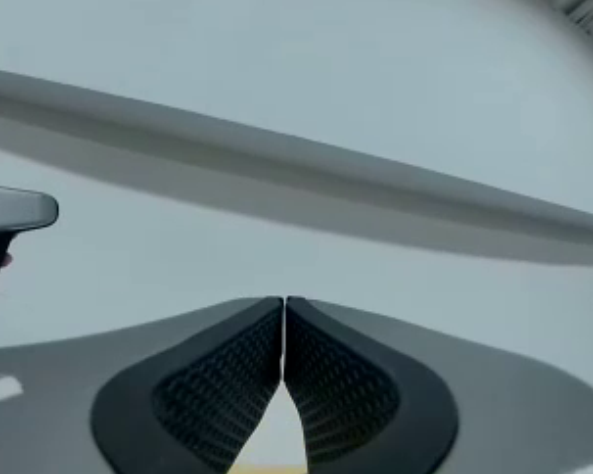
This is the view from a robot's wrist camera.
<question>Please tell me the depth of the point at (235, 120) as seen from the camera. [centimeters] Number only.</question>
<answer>57.2</answer>
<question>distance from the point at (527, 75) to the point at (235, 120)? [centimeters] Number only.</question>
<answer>117.9</answer>
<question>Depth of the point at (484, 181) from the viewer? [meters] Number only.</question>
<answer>0.705</answer>
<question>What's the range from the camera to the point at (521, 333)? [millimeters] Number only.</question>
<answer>849</answer>
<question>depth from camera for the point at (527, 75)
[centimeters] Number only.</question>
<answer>89.4</answer>
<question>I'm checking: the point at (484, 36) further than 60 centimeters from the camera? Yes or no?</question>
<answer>Yes</answer>
